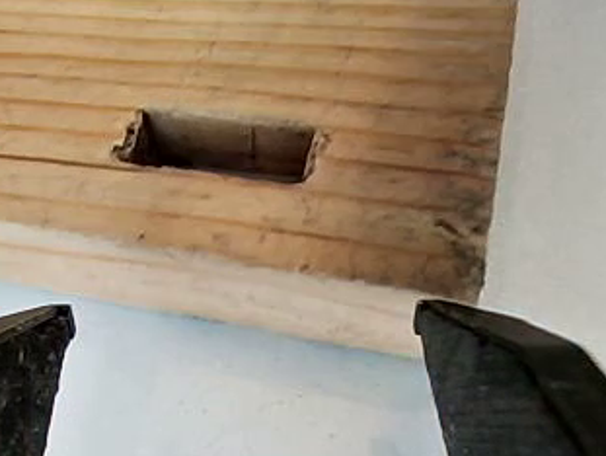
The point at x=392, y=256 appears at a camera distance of 4.4 inches.
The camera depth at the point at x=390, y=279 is 4.3 inches.
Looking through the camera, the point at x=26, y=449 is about 2.9 inches away.
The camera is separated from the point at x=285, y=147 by 4.8 inches.
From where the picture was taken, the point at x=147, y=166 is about 4.8 inches away.
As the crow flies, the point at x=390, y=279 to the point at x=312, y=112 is 1.5 inches.
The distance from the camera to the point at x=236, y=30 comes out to 5.5 inches.
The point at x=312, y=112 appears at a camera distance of 4.8 inches.
